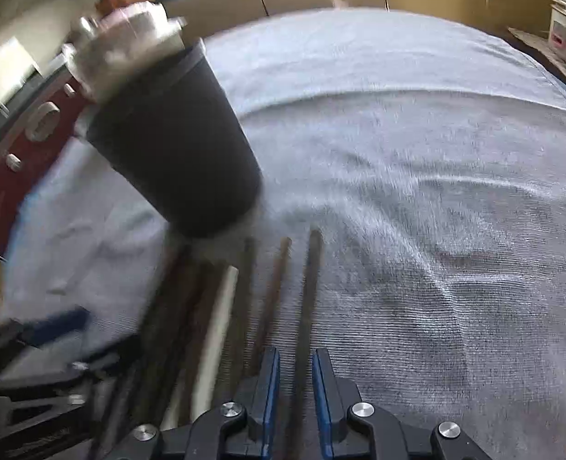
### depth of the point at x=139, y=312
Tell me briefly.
0.161 m, roughly.

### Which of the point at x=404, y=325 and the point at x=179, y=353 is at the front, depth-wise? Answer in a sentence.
The point at x=404, y=325 is nearer.

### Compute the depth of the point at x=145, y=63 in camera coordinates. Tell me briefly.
0.092 m from the camera.

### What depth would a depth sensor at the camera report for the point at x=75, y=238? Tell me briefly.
Roughly 0.234 m.

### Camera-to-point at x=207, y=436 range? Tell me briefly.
Close to 0.058 m.

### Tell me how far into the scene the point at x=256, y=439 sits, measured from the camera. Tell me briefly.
About 0.062 m from the camera.

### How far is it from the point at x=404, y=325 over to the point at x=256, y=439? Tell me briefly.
About 0.085 m, straight-line.

